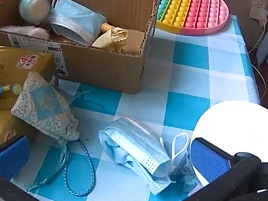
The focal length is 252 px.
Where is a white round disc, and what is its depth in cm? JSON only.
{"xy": [244, 135], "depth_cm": 18.1}
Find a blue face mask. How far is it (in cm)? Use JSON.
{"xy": [76, 19], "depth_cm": 36.5}
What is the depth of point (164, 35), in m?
0.402
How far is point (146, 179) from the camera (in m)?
0.210
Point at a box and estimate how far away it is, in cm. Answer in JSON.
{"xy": [86, 65], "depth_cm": 29.0}
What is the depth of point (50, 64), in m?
0.273
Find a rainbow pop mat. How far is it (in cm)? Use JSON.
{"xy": [182, 8], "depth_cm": 44.1}
